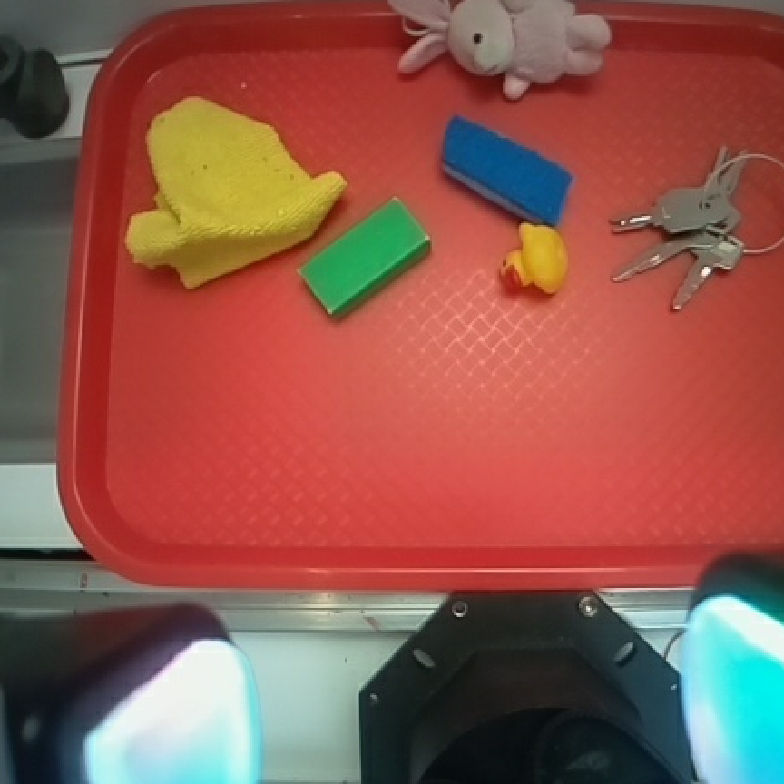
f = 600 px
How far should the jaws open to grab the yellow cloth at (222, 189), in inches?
Roughly 3.1 in

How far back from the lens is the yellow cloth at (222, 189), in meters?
Roughly 0.269 m

